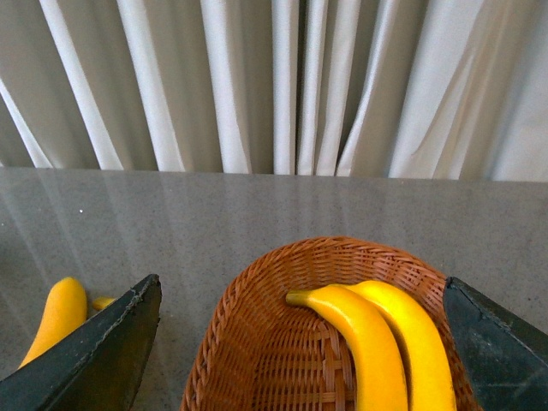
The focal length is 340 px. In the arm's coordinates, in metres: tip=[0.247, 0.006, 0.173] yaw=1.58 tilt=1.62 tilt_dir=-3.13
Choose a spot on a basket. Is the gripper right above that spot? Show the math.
Basket: at (269, 355)
Where the gripper would land: below the image
Gap right in the image ≈ -0.020 m
Gap up in the image ≈ 0.146 m
Image right, in the arm's axes = (cos(yaw), sin(yaw)) = (cos(1.58), sin(1.58)) = (-0.009, 1.000)
Image up, in the arm's axes = (-sin(yaw), cos(yaw)) = (-1.000, -0.009)
Move = gap right × image right + gap up × image up = -0.020 × (-0.009, 1.000) + 0.146 × (-1.000, -0.009) = (-0.146, -0.021) m
New position = tip + move = (0.247, 0.006) + (-0.146, -0.021) = (0.101, -0.015) m
Length of the move = √((-0.146)² + (-0.021)²) = 0.148 m
Lined up (within 0.02 m)? 0.148 ≥ 0.02, so no
